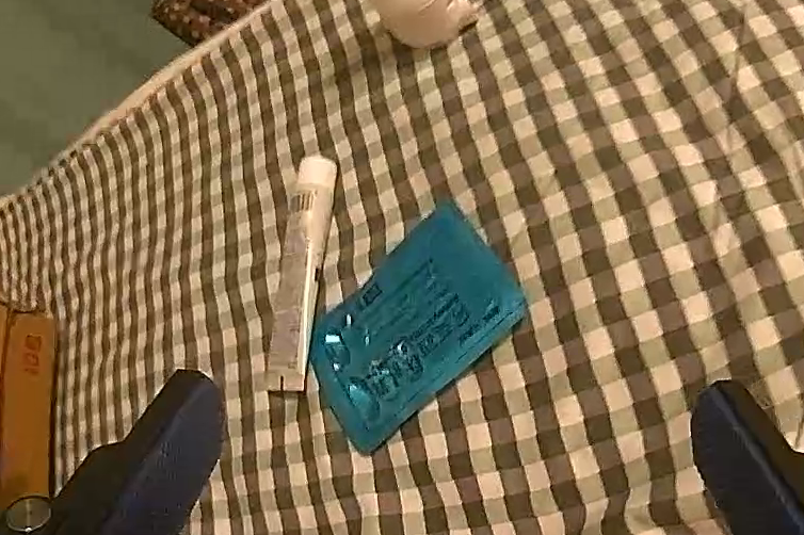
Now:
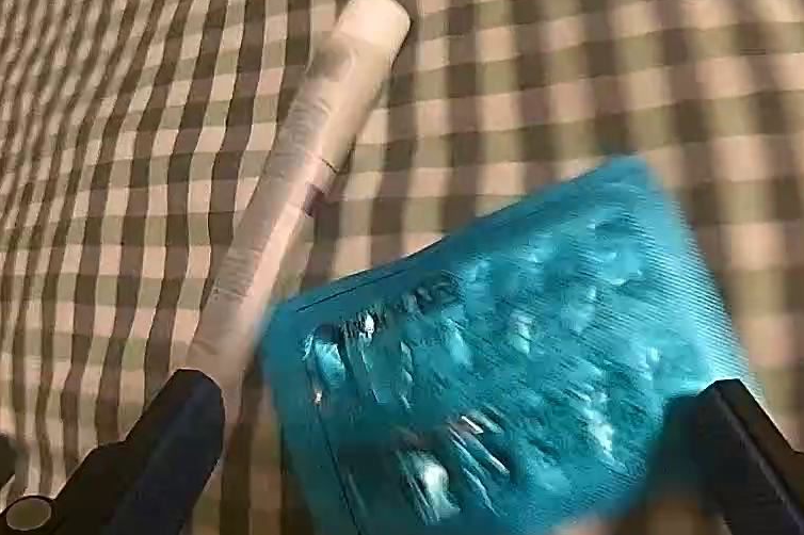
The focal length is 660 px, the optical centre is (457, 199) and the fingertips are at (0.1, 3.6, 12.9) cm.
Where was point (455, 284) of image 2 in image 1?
[381, 285]
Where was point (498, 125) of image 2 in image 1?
[388, 206]
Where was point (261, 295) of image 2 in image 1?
[307, 328]
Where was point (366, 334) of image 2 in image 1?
[348, 324]
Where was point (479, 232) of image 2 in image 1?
[389, 261]
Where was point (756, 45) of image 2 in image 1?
[503, 120]
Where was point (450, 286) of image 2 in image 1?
[379, 287]
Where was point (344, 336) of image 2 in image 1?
[339, 329]
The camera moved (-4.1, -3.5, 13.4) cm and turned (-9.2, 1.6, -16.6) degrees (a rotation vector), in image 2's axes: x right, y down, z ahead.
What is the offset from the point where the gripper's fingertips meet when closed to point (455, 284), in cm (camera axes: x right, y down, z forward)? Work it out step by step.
In image 1: (381, 285)
Lens distortion: small
With the camera's turn undone = (381, 285) rotated by (9.2, -1.6, 16.6) degrees = (357, 152)
Disparity in y = 152 - 284 = -132 px
Pixels from centre = 152 - 199 = -47 px
Depth = (focal length * move down - pixels from centre * move ahead) / disparity = (660 * (-3.5) - (-47) * 13.4) / (-132) = (-2310 - (-629.8)) / (-132) = -1680.2 / (-132) = 12.7 cm
Right of the camera = (x - centre x) * depth / focal length = (455 - 457) * 12.7 / 660 = 0.0 cm
Down from the camera = (y - centre y) * depth / focal length = (284 - 199) * 12.7 / 660 = 1.6 cm
Offset = (right, down, depth) - fingertips = (0.0, 1.6, 12.7) - (0.1, 3.6, 12.9) = (-0.1, -2.0, -0.2) cm
Between the fingers? no
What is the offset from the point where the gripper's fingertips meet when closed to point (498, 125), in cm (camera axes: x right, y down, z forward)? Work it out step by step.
In image 1: (388, 206)
Lens distortion: small
With the camera's turn undone = (388, 206) rotated by (9.2, -1.6, 16.6) degrees = (385, 77)
Disparity in x = 385 - 498 = -113 px
Pixels from centre = 385 - 457 = -72 px
Depth = (focal length * move right - pixels from centre * move ahead) / disparity = (660 * (-4.1) - (-72) * 13.4) / (-113) = (-2706 - (-964.8)) / (-113) = -1741.2 / (-113) = 15.4 cm
Right of the camera = (x - centre x) * depth / focal length = (498 - 457) * 15.4 / 660 = 1.0 cm
Down from the camera = (y - centre y) * depth / focal length = (125 - 199) * 15.4 / 660 = -1.7 cm
Offset = (right, down, depth) - fingertips = (1.0, -1.7, 15.4) - (0.1, 3.6, 12.9) = (0.9, -5.3, 2.5) cm
Between the fingers? no
